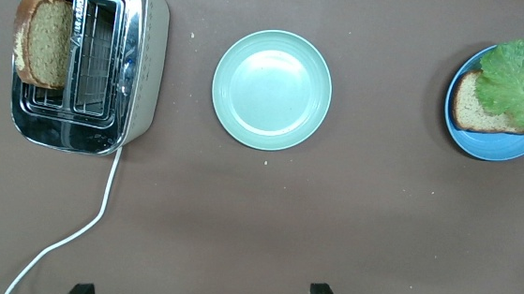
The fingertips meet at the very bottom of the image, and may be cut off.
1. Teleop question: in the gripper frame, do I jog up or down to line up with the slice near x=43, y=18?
Up
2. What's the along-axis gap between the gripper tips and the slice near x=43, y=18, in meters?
~0.260 meters
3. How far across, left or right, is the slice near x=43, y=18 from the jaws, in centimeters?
Left 19.7 centimeters
